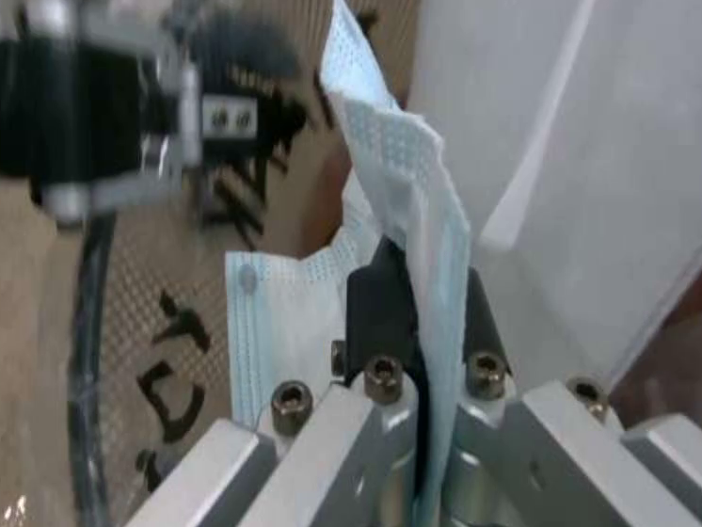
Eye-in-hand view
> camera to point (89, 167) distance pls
11cm
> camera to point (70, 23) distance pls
11cm
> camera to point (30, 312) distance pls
60cm
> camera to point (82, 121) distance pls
11cm
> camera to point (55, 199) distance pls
11cm
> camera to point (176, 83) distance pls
14cm
